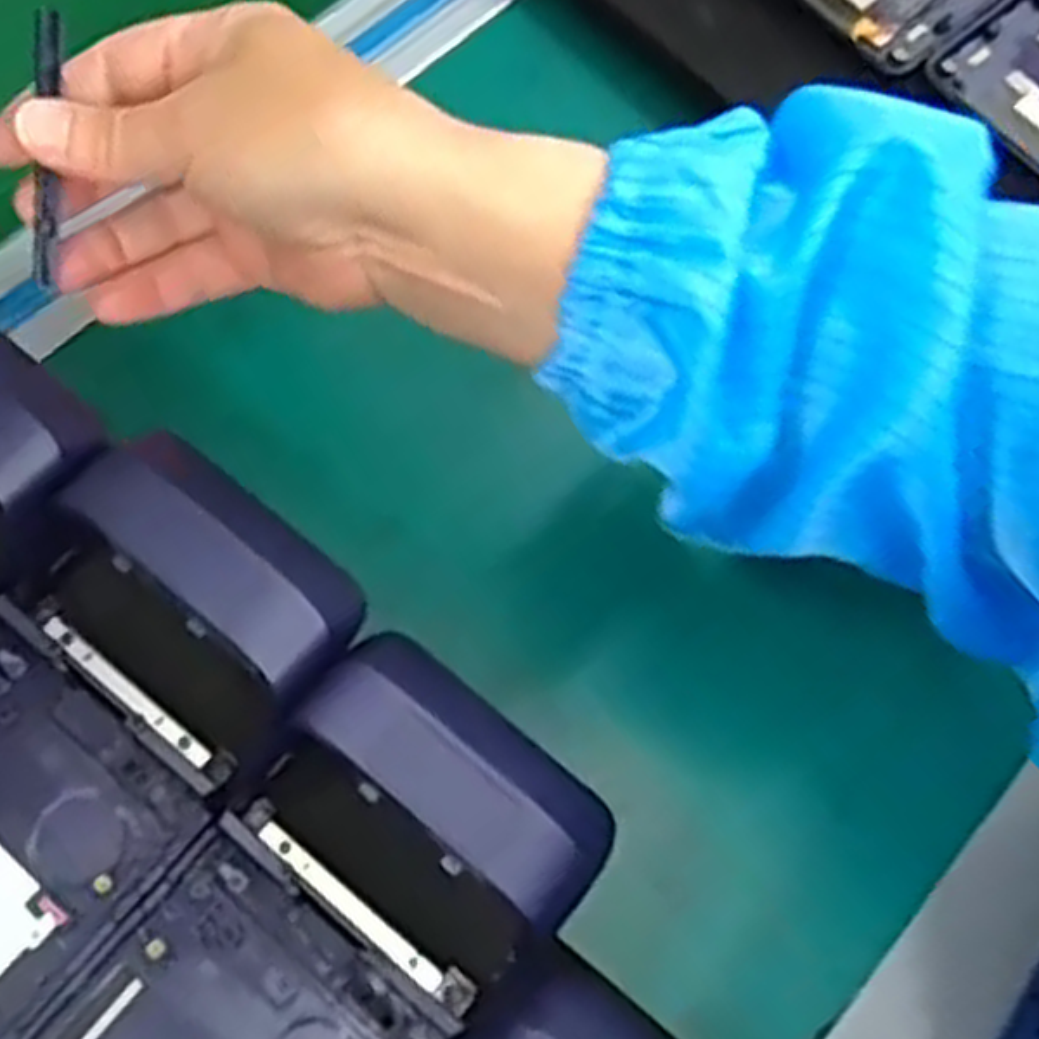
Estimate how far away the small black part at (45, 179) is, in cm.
35.7
